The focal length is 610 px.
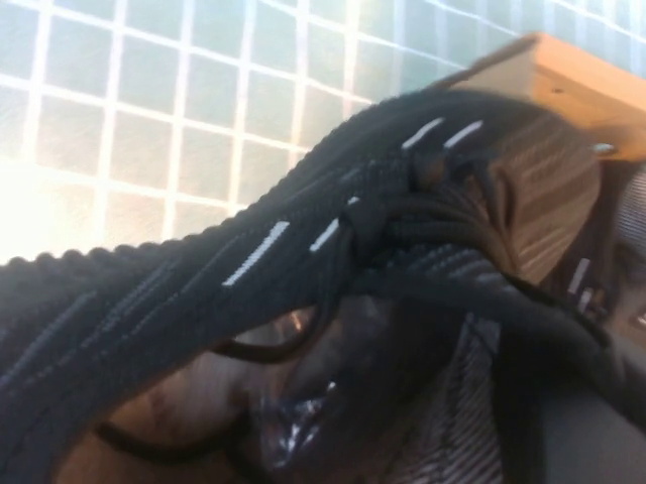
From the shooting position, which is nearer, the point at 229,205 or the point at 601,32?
the point at 229,205

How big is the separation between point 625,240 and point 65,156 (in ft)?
1.24

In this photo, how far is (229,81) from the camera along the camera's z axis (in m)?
0.41

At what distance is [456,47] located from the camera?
50.7cm

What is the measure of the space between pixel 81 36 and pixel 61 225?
0.371 ft

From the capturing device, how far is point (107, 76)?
0.37 metres

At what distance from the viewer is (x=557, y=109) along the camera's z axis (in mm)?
430

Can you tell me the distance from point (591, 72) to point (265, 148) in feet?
0.69

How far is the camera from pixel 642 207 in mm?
437

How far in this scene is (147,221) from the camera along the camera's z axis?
1.214 feet

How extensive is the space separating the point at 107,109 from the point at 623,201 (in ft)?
1.17

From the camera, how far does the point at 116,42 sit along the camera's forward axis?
37.2 centimetres

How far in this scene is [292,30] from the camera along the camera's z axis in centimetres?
43.6

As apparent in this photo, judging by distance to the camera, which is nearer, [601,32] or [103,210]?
[103,210]

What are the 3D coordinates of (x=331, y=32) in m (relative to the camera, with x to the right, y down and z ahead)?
(0.008, -0.163, 0.452)

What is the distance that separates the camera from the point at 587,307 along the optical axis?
0.44m

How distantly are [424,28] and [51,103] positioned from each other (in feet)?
0.95

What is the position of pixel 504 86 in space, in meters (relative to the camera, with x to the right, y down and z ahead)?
(0.107, -0.099, 0.359)

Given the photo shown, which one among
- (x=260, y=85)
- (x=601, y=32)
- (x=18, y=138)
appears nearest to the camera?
(x=18, y=138)

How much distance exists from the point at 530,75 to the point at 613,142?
0.15 meters

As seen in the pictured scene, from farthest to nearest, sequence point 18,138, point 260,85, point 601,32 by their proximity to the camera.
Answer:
point 601,32
point 260,85
point 18,138

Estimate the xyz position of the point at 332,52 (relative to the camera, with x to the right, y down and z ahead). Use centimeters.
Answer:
(0.8, -14.8, 45.0)
